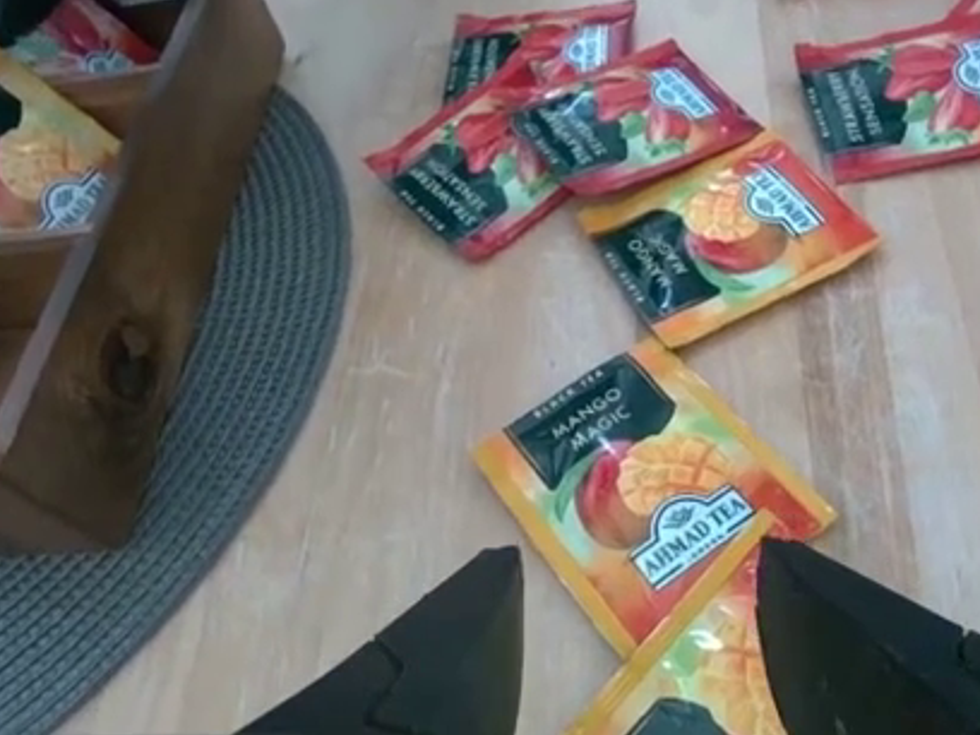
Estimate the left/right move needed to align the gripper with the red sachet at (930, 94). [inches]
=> Right: 4.5 in.
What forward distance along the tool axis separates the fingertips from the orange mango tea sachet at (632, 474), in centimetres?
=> 9.5 cm.
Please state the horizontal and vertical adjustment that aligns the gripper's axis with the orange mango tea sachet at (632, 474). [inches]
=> Right: 0.3 in and down: 1.1 in.
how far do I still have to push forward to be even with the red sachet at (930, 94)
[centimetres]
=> 18.7 cm.
